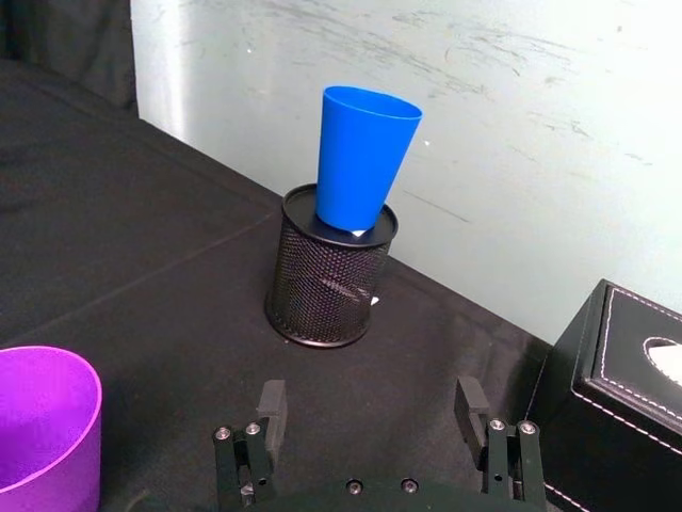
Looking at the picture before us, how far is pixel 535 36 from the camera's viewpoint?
1.717 ft

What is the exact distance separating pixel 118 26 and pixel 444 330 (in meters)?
0.801

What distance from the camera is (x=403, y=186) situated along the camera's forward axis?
2.334 feet

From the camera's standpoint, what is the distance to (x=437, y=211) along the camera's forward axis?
2.268ft

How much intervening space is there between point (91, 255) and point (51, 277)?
37 millimetres

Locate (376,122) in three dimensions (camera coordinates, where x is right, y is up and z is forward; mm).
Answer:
(20, 75, 233)

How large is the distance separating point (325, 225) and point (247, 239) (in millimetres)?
158

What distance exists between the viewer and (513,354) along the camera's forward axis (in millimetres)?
362

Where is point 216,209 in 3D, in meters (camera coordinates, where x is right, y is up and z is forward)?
(-0.133, 0.051, 0.453)

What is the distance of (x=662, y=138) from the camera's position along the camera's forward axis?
1.594 feet

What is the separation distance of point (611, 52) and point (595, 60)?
0.054 feet

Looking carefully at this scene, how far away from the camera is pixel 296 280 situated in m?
0.293

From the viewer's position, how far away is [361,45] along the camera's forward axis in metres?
0.665

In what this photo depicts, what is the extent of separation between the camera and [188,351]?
29.4 cm

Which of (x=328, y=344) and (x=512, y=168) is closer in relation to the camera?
(x=328, y=344)

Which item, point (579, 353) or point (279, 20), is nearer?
point (579, 353)

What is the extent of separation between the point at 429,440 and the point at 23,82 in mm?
740

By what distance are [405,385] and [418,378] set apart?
0.047 feet

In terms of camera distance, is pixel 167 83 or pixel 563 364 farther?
pixel 167 83

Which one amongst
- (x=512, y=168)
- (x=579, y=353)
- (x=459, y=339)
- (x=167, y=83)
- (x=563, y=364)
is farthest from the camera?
(x=167, y=83)

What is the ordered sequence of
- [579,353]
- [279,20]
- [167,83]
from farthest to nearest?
[167,83] → [279,20] → [579,353]

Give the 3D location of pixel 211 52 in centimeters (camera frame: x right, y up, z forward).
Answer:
(-26.7, 42.4, 86.7)

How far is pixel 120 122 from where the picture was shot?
1.909ft
